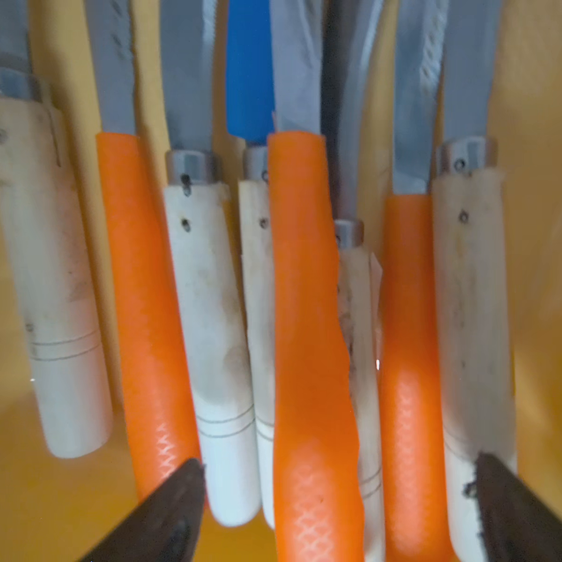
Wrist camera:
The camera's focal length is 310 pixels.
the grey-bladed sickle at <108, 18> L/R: left
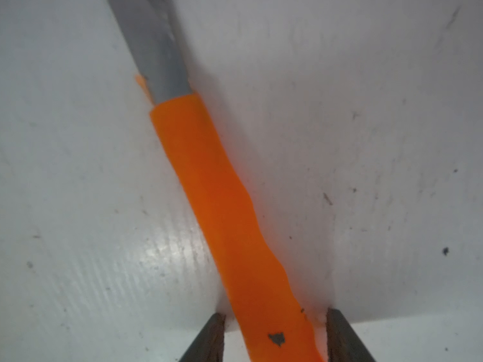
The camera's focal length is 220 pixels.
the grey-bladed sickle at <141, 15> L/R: left
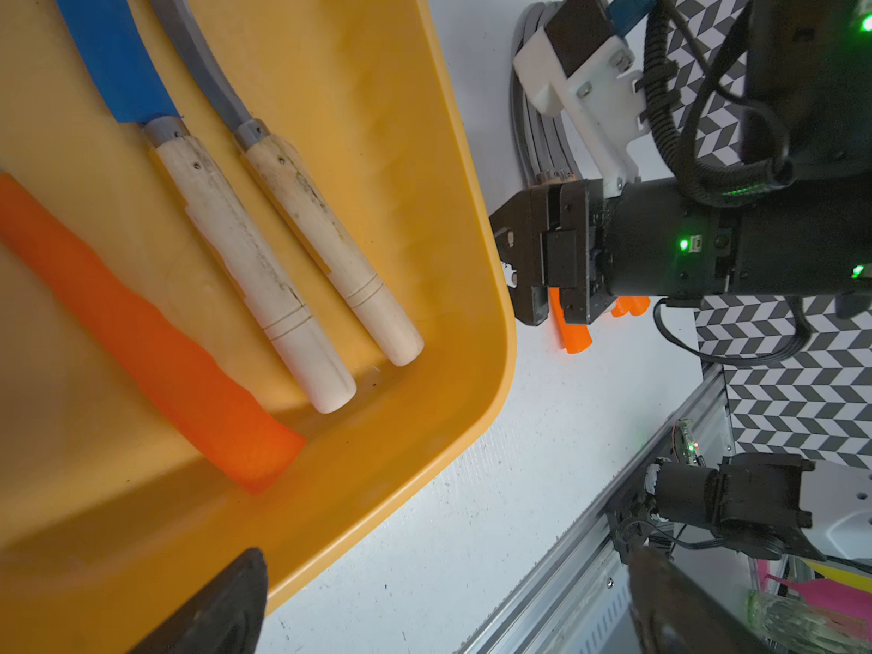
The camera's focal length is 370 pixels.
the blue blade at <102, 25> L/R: left
